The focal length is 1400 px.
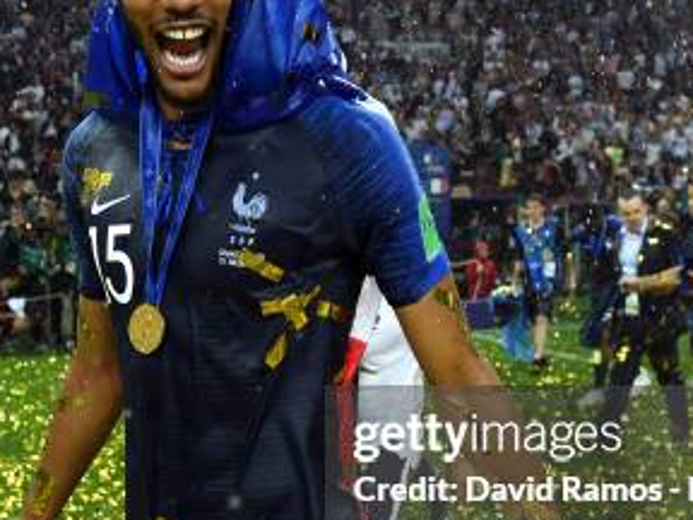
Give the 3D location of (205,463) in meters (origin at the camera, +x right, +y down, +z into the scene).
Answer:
(-0.26, 0.37, 2.53)

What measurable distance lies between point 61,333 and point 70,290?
58 cm

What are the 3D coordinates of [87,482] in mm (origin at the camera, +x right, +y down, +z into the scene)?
(-1817, 1570, 9699)

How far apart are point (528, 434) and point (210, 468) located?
22.5 inches

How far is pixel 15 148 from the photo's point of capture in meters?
25.9

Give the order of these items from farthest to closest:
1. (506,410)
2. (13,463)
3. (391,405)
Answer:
(13,463) → (391,405) → (506,410)

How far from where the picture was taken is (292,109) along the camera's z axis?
2535 mm

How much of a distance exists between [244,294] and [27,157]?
24.3 meters

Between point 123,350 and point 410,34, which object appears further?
point 410,34

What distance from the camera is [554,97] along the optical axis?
106 feet

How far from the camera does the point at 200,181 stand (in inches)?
99.4

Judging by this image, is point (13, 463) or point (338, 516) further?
point (13, 463)

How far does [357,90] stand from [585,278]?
73.8 ft

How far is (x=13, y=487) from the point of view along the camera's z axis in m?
9.75

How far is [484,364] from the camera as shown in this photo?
2558mm

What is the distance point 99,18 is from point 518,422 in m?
1.07

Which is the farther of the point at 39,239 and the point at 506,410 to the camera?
the point at 39,239

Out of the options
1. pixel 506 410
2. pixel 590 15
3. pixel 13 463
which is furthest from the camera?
pixel 590 15

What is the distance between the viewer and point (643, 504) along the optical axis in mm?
9245

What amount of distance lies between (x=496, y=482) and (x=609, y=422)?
28.6ft

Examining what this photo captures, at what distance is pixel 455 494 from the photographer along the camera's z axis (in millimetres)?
8135

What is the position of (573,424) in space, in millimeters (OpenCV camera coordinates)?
(1859, 1360, 11754)

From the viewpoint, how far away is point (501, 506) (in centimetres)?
263
